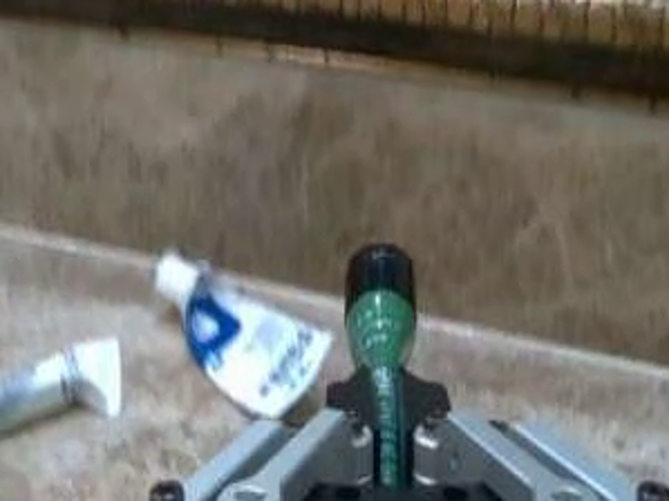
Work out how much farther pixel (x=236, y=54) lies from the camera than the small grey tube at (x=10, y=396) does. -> ~0.071 m
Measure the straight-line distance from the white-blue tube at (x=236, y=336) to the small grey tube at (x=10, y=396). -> ~0.131 m
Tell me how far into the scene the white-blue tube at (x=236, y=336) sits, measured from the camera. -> ~0.466 m
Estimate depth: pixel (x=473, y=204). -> ~0.460 m
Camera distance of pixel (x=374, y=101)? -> ~0.458 m
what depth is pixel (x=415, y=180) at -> ~0.466 m
